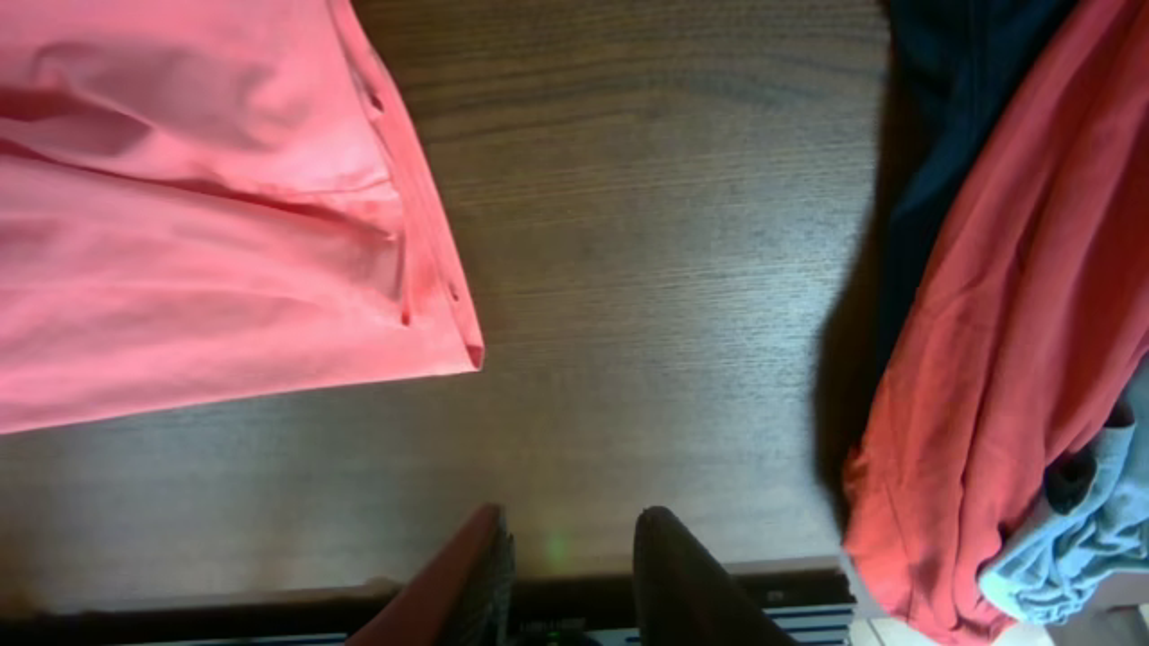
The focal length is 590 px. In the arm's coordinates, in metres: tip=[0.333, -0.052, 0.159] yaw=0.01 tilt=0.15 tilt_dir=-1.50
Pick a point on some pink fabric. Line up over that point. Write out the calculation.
Pink fabric: pixel (228, 259)
Spot straight below the gripper: (568, 177)
Gap right in the image ~ -0.151 m
Gap up in the image ~ -0.036 m
Image right, in the arm's axes = (cos(yaw), sin(yaw)) = (cos(0.01), sin(0.01)) = (1.000, 0.010)
Image up, in the arm's axes = (-sin(yaw), cos(yaw)) = (-0.010, 1.000)
Move = gap right * image right + gap up * image up = -0.151 * (1.000, 0.010) + (-0.036) * (-0.010, 1.000) = (-0.151, -0.038) m
New position = tip + move = (0.333, -0.052) + (-0.151, -0.038) = (0.182, -0.090) m
Distance to move = sqrt((-0.151)**2 + (-0.038)**2) = 0.156 m
Lined up before the move (within 0.02 m)? 0.156 >= 0.02, so no
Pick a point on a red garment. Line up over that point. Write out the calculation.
Red garment: pixel (1024, 343)
Spot straight below the gripper: (568, 177)
Gap right in the image ~ 0.178 m
Gap up in the image ~ -0.050 m
Image right, in the arm's axes = (cos(yaw), sin(yaw)) = (cos(0.01), sin(0.01)) = (1.000, 0.010)
Image up, in the arm's axes = (-sin(yaw), cos(yaw)) = (-0.010, 1.000)
Move = gap right * image right + gap up * image up = 0.178 * (1.000, 0.010) + (-0.050) * (-0.010, 1.000) = (0.178, -0.048) m
New position = tip + move = (0.333, -0.052) + (0.178, -0.048) = (0.511, -0.100) m
Distance to move = sqrt(0.178**2 + (-0.048)**2) = 0.184 m
Lined up before the move (within 0.02 m)? 0.184 >= 0.02, so no
